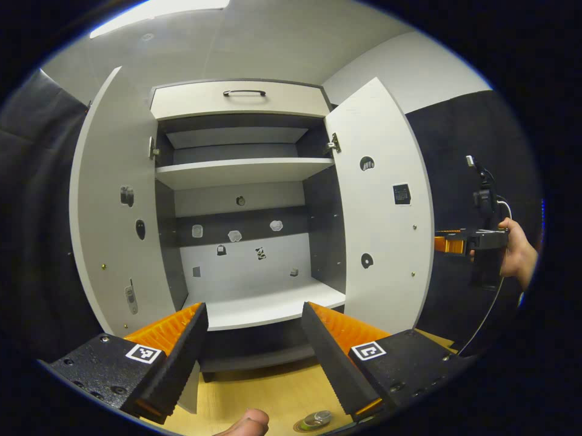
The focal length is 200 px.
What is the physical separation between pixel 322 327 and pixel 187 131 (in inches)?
24.35

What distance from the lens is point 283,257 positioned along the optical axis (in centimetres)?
72.9

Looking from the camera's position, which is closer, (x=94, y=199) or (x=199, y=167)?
(x=94, y=199)

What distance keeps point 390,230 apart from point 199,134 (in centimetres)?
61.0

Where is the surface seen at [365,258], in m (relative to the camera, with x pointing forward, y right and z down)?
(0.425, 0.179, 0.104)

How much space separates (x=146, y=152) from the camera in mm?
293

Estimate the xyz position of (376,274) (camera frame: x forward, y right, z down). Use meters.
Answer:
(0.387, 0.196, 0.139)

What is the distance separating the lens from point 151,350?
0.051 meters

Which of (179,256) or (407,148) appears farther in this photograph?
(179,256)

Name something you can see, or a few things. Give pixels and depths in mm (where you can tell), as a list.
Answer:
- cabinet (242, 100): 412 mm
- small clear bottle (315, 418)

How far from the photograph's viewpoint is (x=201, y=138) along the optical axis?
0.550 meters

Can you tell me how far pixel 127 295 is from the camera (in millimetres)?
169

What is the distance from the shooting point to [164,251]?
41.7cm

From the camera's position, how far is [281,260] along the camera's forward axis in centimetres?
72.5

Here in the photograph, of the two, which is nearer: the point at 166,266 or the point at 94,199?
the point at 94,199

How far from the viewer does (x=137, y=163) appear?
0.254 meters

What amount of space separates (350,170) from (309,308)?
404 mm

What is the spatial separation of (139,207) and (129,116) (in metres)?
0.190
